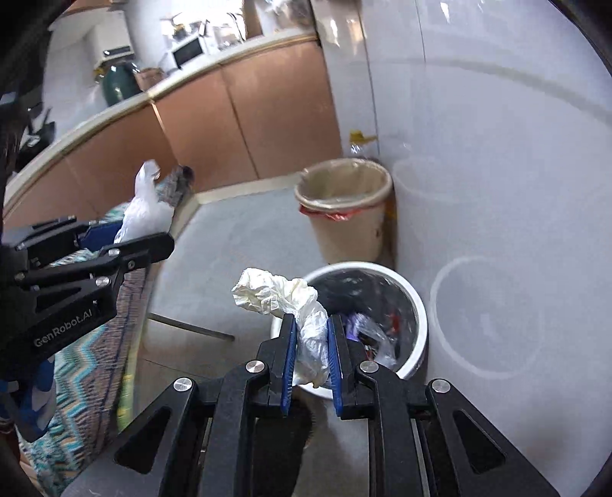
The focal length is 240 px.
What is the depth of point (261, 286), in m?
0.129
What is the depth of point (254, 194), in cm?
125.9
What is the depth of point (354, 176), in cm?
72.4
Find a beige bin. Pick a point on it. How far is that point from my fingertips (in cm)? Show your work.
Where the fingertips would meet: at (313, 325), depth ≈ 12.9 cm
Beige bin: at (347, 221), depth ≈ 59.0 cm
Ahead = object depth - fingertip depth = 59.0 - 12.9 = 46.1 cm
Right of the fingertips ≈ 8.9 cm
Down from the fingertips ≈ -13.5 cm
Straight-line distance = √(ahead² + right² + down²) = √(46.1² + 8.9² + (-13.5)²) = 48.9 cm
